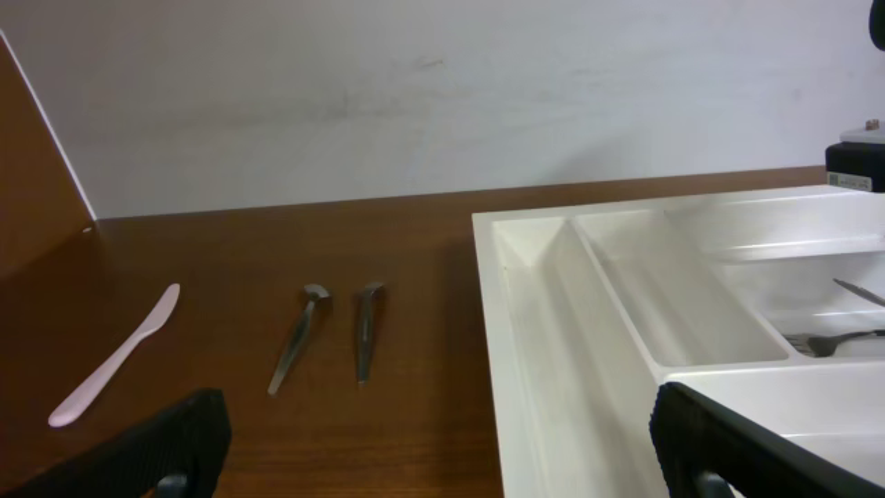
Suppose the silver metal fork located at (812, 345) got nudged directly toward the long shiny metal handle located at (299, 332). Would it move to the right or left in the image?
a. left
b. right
a.
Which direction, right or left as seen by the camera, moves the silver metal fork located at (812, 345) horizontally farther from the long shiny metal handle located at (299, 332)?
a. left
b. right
b.
